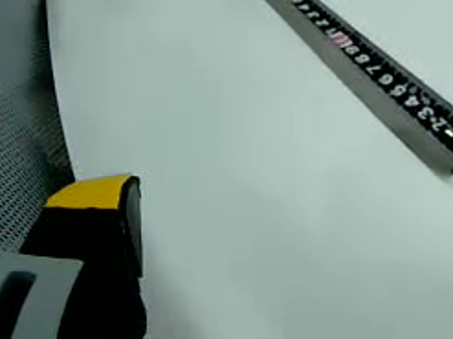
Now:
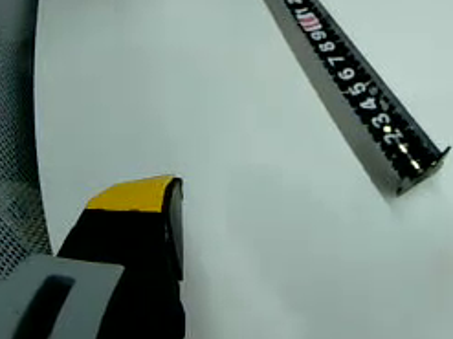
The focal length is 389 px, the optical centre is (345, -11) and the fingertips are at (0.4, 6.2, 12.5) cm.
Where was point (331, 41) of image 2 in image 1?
[364, 53]
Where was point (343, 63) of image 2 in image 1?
[381, 70]
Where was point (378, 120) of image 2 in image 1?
[423, 113]
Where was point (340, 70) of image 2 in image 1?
[379, 77]
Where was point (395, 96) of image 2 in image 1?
[433, 91]
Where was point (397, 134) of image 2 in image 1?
[441, 122]
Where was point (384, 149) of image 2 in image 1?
[435, 135]
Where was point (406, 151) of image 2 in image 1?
out of view
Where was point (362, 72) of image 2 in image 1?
[399, 76]
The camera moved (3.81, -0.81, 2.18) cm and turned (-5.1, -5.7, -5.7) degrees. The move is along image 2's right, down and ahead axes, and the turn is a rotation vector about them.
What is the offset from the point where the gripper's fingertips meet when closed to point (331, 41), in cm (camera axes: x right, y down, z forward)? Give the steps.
Same point in image 1: (364, 53)
Lens distortion: small
With the camera's turn undone = (364, 53) rotated by (5.1, 5.7, 5.7) degrees = (398, 22)
Disparity in x = 398 − 331 = 67 px
Pixels from centre = 398 − 345 = 53 px
Depth = (focal length × move right − pixels from centre × move ahead) ÷ disparity = (389 × 3.81 − 53 × 2.18) ÷ 67 = (1482.09 − 115.54) ÷ 67 = 1366.55 ÷ 67 = 20.4 cm
Right of the camera = (x − centre x) × depth ÷ focal length = (331 − 345) × 20.4 ÷ 389 = -0.7 cm
Down from the camera = (y − centre y) × depth ÷ focal length = (41 − (-11)) × 20.4 ÷ 389 = 2.7 cm
From the fingertips = (right, down, depth) − fingertips = (-0.7, 2.7, 20.4) − (0.4, 6.2, 12.5) = (-1.1, -3.5, 7.9) cm
Between the fingers? no
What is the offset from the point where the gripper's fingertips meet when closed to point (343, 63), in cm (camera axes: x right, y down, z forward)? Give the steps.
Same point in image 1: (381, 70)
Lens distortion: small
With the camera's turn undone = (381, 70) rotated by (5.1, 5.7, 5.7) degrees = (413, 40)
Disparity in x = 413 − 343 = 70 px
Pixels from centre = 413 − 345 = 68 px
Depth = (focal length × move right − pixels from centre × move ahead) ÷ disparity = (389 × 3.81 − 68 × 2.18) ÷ 70 = (1482.09 − 148.24) ÷ 70 = 1333.85 ÷ 70 = 19.1 cm
Right of the camera = (x − centre x) × depth ÷ focal length = (343 − 345) × 19.1 ÷ 389 = -0.1 cm
Down from the camera = (y − centre y) × depth ÷ focal length = (63 − (-11)) × 19.1 ÷ 389 = 3.6 cm
From the fingertips = (right, down, depth) − fingertips = (-0.1, 3.6, 19.1) − (0.4, 6.2, 12.5) = (-0.5, -2.6, 6.6) cm
Between the fingers? no
